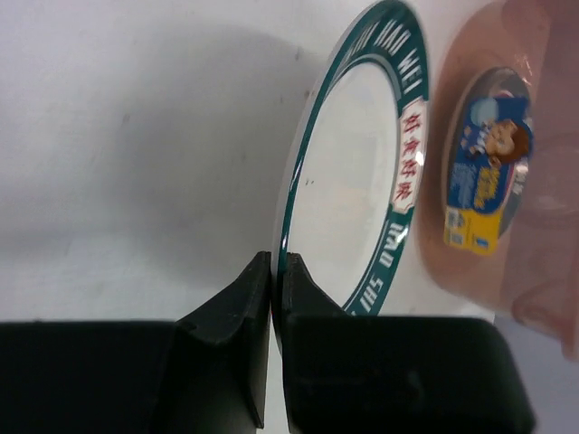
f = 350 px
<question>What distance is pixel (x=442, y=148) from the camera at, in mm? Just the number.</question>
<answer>356</answer>
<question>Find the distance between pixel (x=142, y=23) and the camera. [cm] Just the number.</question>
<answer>17.8</answer>
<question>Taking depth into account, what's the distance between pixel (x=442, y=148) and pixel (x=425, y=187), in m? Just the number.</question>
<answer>0.048</answer>
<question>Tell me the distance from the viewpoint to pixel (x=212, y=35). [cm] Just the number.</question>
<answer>20.3</answer>
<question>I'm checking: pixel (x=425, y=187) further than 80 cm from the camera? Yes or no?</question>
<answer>No.</answer>
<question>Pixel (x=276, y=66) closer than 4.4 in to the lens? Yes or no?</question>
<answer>No.</answer>
